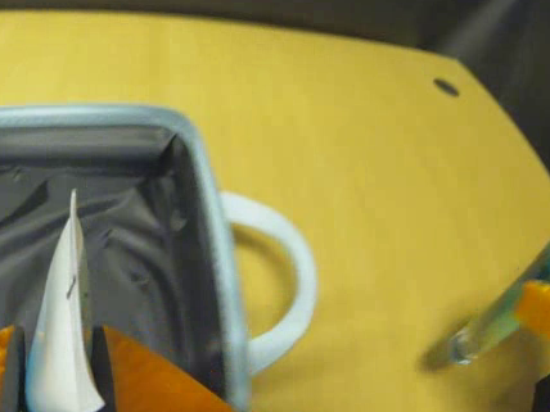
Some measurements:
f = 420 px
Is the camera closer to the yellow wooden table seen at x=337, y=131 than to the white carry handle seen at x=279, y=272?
No.
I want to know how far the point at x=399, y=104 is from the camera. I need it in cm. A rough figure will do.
60 centimetres.
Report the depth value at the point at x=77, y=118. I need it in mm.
280 millimetres.
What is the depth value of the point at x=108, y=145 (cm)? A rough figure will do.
30 centimetres.
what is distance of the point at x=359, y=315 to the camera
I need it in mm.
344 millimetres.
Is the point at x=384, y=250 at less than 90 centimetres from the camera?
Yes.
